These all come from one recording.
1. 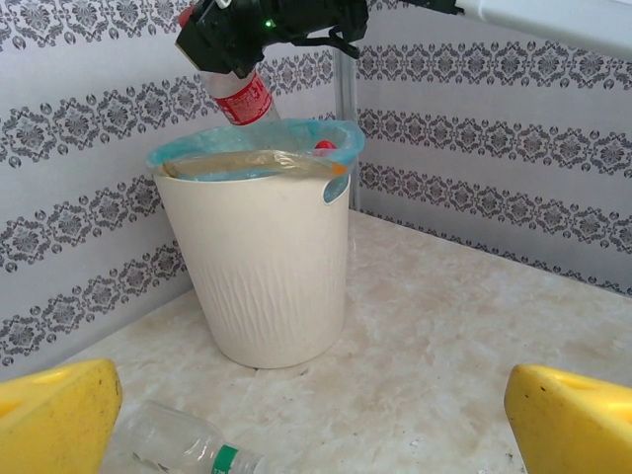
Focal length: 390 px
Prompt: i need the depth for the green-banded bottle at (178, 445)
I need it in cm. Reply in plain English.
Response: The image puts the green-banded bottle at (178, 445) at a depth of 42.8 centimeters.

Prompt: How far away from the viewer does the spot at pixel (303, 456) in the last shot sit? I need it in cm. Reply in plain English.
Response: The distance between the lens and the spot at pixel (303, 456) in the last shot is 44.5 centimeters.

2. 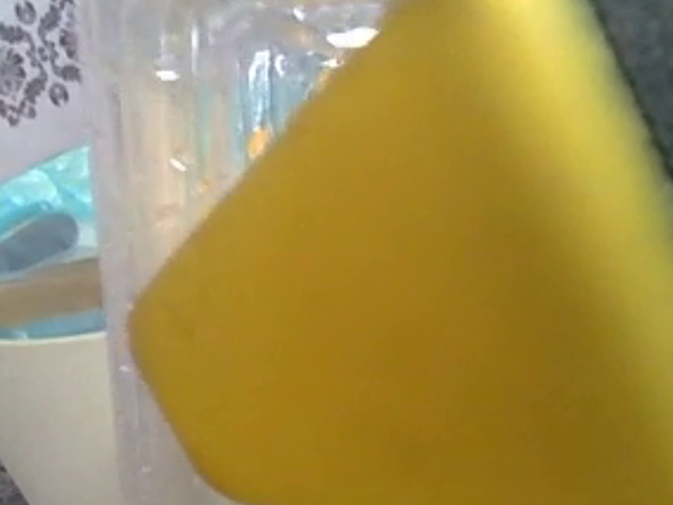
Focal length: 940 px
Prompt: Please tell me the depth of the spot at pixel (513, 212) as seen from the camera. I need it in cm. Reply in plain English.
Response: The spot at pixel (513, 212) lies at roughly 4.3 centimeters from the camera.

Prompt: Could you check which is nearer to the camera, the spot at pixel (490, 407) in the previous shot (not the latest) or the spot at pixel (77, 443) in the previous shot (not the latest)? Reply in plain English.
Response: Weighing the spot at pixel (490, 407) in the previous shot (not the latest) against the spot at pixel (77, 443) in the previous shot (not the latest) for camera distance, the nearer is the spot at pixel (77, 443) in the previous shot (not the latest).

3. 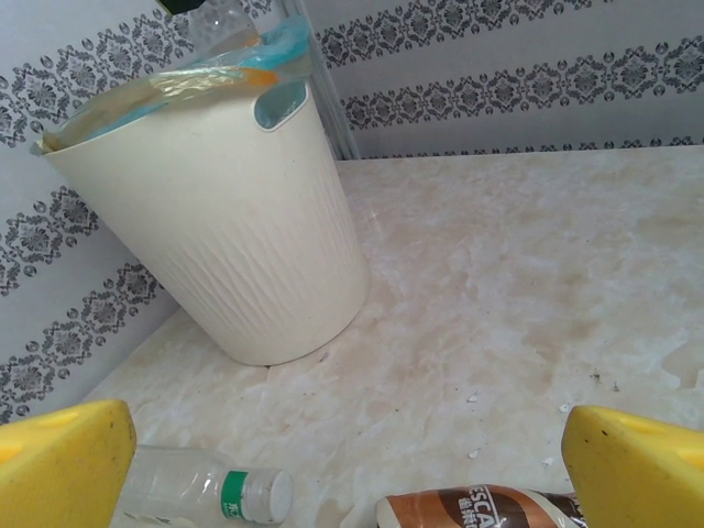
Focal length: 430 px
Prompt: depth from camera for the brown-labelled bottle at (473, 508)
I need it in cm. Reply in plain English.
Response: The image puts the brown-labelled bottle at (473, 508) at a depth of 25.9 centimeters.

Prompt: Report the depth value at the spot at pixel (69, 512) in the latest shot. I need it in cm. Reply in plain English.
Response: Along the camera's viewing axis, the spot at pixel (69, 512) in the latest shot is 7.4 centimeters out.

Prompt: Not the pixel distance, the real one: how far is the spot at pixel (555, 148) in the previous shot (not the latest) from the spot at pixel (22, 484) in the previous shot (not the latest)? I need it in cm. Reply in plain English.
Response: A string stretched from the spot at pixel (555, 148) in the previous shot (not the latest) to the spot at pixel (22, 484) in the previous shot (not the latest) would measure 44.0 centimeters.

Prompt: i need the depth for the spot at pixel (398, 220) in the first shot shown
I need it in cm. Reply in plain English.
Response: Relative to the camera, the spot at pixel (398, 220) in the first shot shown sits at a depth of 98.5 centimeters.

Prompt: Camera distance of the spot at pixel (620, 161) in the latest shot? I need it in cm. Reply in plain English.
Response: Judging by eye, the spot at pixel (620, 161) in the latest shot is 56.7 centimeters from the camera.

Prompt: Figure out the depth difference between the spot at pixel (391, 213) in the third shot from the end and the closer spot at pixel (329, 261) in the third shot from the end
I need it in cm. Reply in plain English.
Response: Along the optical axis, the spot at pixel (391, 213) in the third shot from the end is offset behind the spot at pixel (329, 261) in the third shot from the end by 48.9 centimeters.

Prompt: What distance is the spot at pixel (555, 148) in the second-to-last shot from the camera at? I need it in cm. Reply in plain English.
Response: In camera coordinates, the spot at pixel (555, 148) in the second-to-last shot has a depth of 4.1 centimeters.

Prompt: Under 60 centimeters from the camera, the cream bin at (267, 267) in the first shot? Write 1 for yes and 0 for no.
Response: 1

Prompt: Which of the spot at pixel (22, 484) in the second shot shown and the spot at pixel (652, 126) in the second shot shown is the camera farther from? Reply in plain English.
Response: Comparing how far the spot at pixel (22, 484) in the second shot shown and the spot at pixel (652, 126) in the second shot shown are from the camera, the farther is the spot at pixel (22, 484) in the second shot shown.

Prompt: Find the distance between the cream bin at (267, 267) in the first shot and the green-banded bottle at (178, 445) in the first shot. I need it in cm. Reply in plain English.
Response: Measured point to point, the cream bin at (267, 267) in the first shot and the green-banded bottle at (178, 445) in the first shot are 22.1 centimeters apart.

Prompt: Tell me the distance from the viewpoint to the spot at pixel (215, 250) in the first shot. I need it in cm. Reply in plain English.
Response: The distance from the camera to the spot at pixel (215, 250) in the first shot is 45.7 centimeters.

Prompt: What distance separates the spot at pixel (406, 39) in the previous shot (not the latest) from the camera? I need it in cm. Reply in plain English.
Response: The estimated depth of the spot at pixel (406, 39) in the previous shot (not the latest) from the camera is 4.4 centimeters.

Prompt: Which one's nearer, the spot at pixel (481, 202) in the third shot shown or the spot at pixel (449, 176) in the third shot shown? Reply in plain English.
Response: Of the spot at pixel (481, 202) in the third shot shown and the spot at pixel (449, 176) in the third shot shown, the shallower in depth is the spot at pixel (481, 202) in the third shot shown.

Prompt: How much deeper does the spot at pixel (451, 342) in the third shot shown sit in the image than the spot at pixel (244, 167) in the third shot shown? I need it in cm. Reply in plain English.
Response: Measured from the camera, the spot at pixel (451, 342) in the third shot shown sits behind the spot at pixel (244, 167) in the third shot shown by 7.6 centimeters.

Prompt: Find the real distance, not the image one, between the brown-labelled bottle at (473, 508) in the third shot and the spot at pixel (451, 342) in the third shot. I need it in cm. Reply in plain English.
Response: The actual distance between the brown-labelled bottle at (473, 508) in the third shot and the spot at pixel (451, 342) in the third shot is close to 19.4 centimeters.

